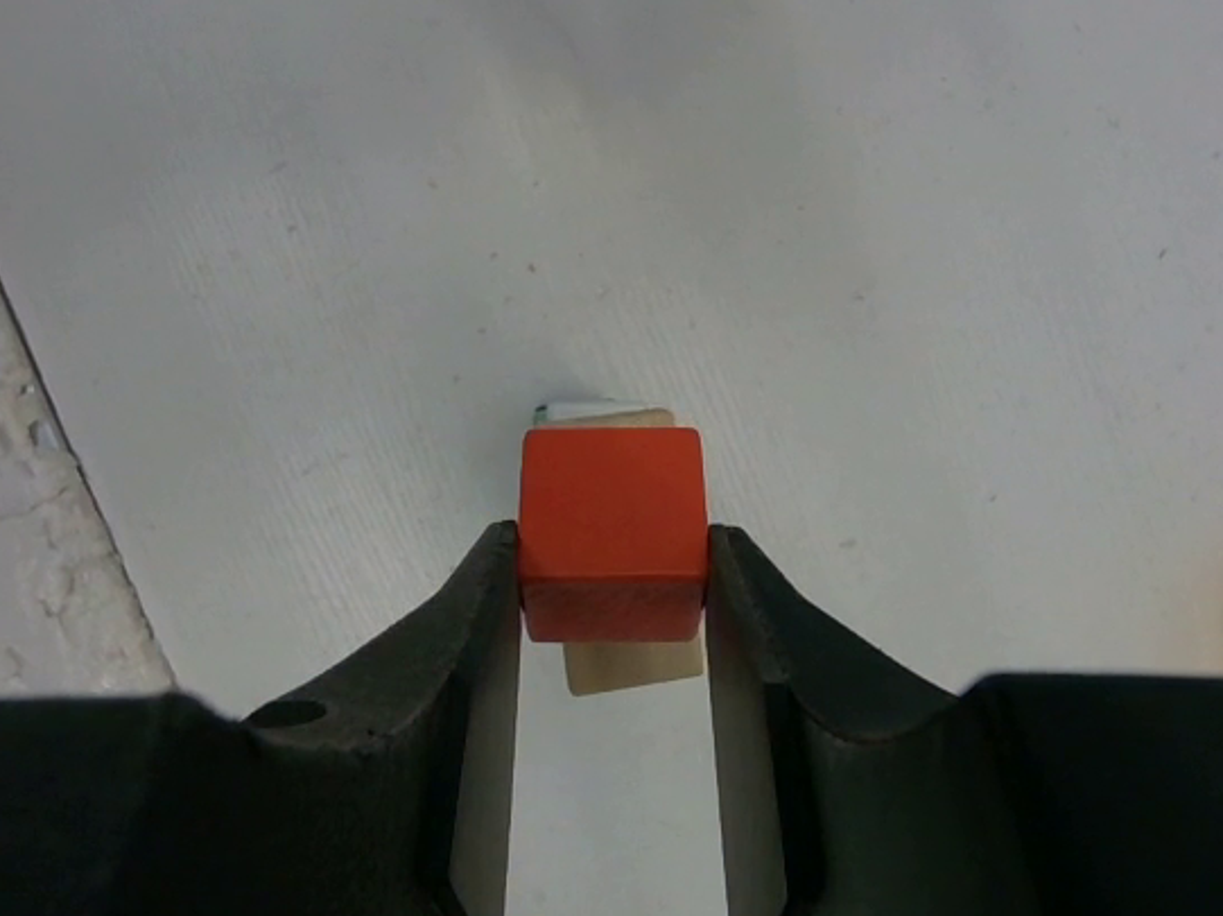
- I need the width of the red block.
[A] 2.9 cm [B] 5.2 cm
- [A]
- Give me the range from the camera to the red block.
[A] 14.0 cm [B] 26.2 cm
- [A]
